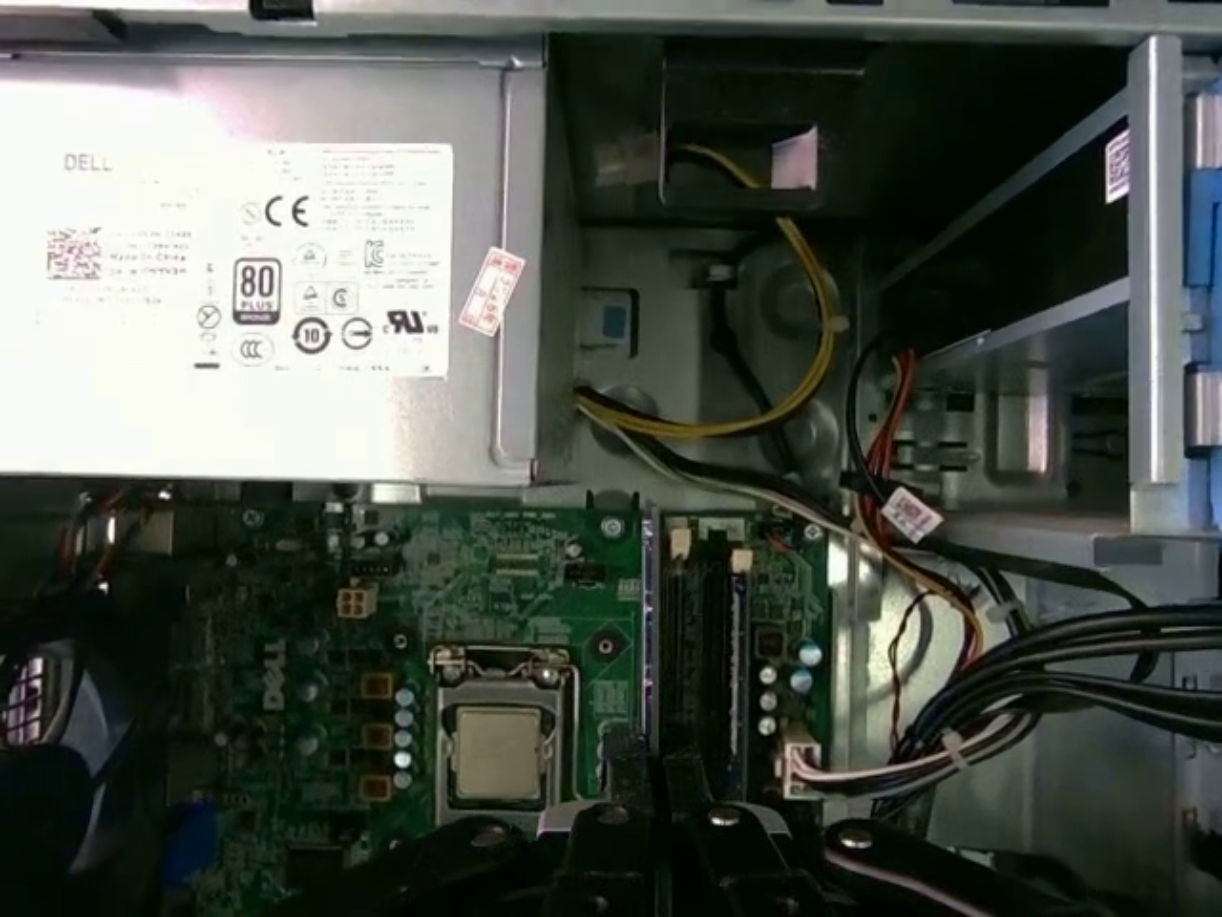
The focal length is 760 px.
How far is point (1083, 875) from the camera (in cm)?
28.6
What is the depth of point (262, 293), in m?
0.136
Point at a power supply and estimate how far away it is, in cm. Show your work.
Position in the image: (249, 266)
Edges: (273, 54), (273, 478)
Span in pixels = 478 - 54 = 424 px
Real span ≈ 7.7 cm
Distance from the camera = focal length × real span / span in pixels = 760 × 7.7 / 424 = 13.8 cm
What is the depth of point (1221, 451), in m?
0.130
